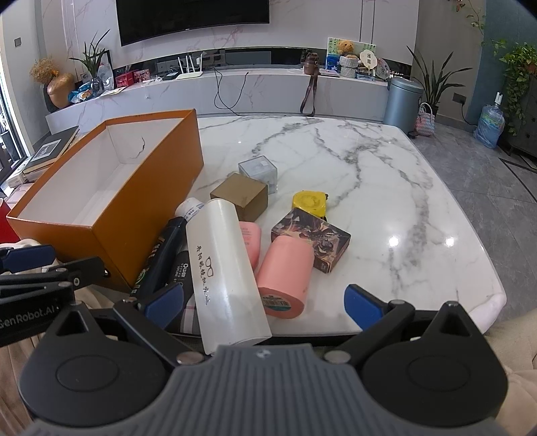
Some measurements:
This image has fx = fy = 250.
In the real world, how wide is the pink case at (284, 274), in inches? Approx. 1.9 inches
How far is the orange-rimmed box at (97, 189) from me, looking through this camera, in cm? Approx. 41.5 centimetres
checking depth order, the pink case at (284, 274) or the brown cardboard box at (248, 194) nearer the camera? The pink case
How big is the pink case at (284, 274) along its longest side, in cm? Approx. 8.4 centimetres
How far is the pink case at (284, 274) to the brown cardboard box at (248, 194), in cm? Approx. 13.3 centimetres
